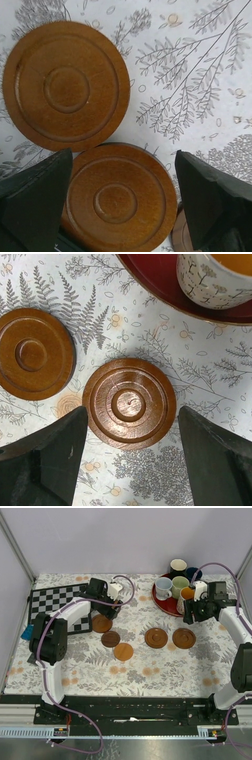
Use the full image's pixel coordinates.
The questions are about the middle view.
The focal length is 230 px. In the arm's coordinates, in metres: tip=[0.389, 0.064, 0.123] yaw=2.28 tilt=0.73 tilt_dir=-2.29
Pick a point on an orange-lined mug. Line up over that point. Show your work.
Orange-lined mug: pixel (224, 279)
Where the gripper would land: (146, 384)
Offset right in the picture ≈ 0.057 m
Offset up in the picture ≈ 0.082 m
Picture right, in the arm's axes = (cos(yaw), sin(yaw)) = (cos(2.28), sin(2.28)) = (-0.651, 0.759)
Picture up, in the arm's axes = (-sin(yaw), cos(yaw)) = (-0.759, -0.651)
Move = offset right * picture right + offset up * picture up = 0.057 * (-0.651, 0.759) + 0.082 * (-0.759, -0.651) = (-0.099, -0.010) m
Goal = tip + move = (0.389, 0.064) + (-0.099, -0.010) = (0.290, 0.054) m
Length of the move = sqrt((-0.099)^2 + (-0.010)^2) = 0.100 m
Lined up before the move (within 0.02 m)? 0.100 >= 0.02, so no
